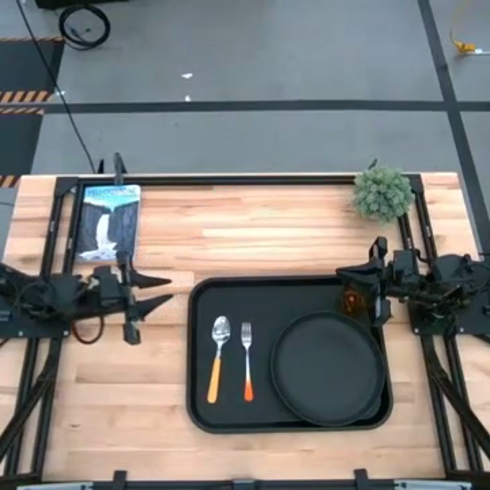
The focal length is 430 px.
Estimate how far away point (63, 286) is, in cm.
74.8
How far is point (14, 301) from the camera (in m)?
0.876
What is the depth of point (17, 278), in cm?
79.4
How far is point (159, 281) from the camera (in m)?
0.838
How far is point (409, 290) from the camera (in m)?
0.827
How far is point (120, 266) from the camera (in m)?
0.836
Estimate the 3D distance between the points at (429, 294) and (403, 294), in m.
0.047
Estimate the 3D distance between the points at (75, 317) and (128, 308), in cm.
10.6
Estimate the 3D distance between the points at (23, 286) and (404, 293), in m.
0.717
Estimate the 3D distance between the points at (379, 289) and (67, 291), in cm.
56.8
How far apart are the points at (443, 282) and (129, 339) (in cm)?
56.8
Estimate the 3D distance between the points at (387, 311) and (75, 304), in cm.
55.8
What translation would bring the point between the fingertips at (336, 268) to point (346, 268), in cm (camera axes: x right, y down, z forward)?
1.8, 0.0, -0.1
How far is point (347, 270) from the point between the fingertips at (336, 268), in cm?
2.3
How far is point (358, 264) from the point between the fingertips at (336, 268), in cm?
4.3
